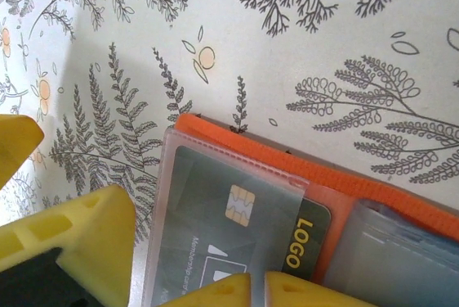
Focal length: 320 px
(1) Quick one: fingertip distance to the dark card near (229, 216)? Tell me briefly.
Solution: 2.3 centimetres away.
